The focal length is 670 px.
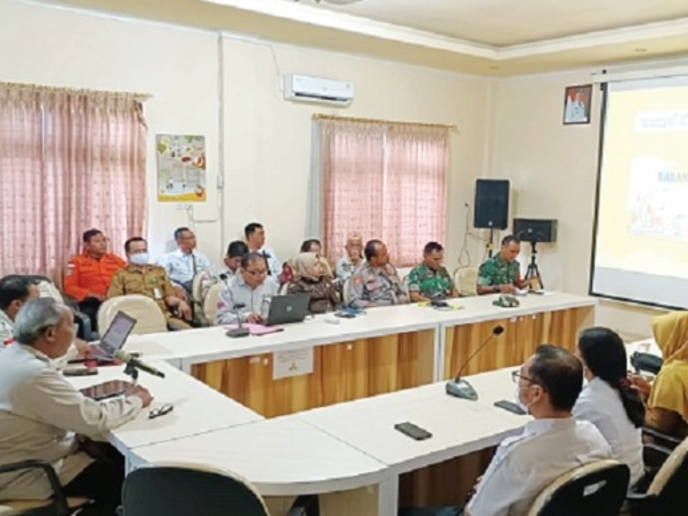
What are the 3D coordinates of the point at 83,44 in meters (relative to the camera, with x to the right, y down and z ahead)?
(-2.09, -1.72, 5.43)

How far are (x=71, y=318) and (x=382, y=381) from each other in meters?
2.33

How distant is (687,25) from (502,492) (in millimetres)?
5056

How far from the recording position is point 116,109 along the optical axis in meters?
5.59

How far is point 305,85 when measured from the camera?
6.59m

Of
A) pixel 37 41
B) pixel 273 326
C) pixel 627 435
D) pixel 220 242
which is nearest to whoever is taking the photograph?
pixel 627 435

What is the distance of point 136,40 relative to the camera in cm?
567

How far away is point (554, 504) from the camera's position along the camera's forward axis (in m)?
1.72

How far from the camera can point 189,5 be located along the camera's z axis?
517 cm

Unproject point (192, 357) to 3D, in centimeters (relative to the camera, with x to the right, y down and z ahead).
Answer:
(-77, 50, 339)

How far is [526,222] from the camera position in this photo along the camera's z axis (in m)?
7.63

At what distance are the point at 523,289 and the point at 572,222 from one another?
6.44ft

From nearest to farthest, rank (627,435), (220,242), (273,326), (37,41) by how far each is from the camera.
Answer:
(627,435), (273,326), (37,41), (220,242)

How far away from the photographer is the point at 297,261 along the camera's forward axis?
18.1 feet

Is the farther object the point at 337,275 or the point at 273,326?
the point at 337,275

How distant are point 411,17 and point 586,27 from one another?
1.61 meters

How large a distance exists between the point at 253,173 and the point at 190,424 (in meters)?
4.30

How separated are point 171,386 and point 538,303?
3.26 meters

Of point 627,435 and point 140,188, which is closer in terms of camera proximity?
point 627,435

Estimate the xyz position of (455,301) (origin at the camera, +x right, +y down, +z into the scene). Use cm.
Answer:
(88, 34, 522)

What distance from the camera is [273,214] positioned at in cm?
668

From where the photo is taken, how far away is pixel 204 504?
1763 millimetres

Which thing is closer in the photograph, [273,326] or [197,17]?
[273,326]
